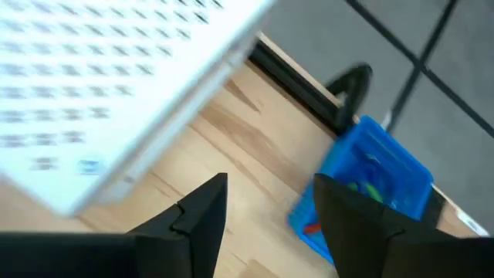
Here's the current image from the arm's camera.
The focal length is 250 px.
**How far must the jaws travel forward to reach the level of the blue bin at (373,175)? Reply in plain English.**
189 millimeters along the approach axis.

**Lateral offset, tool tip to the blue bin at (373,175)? Reply in plain English.**
Something like 150 millimeters right.

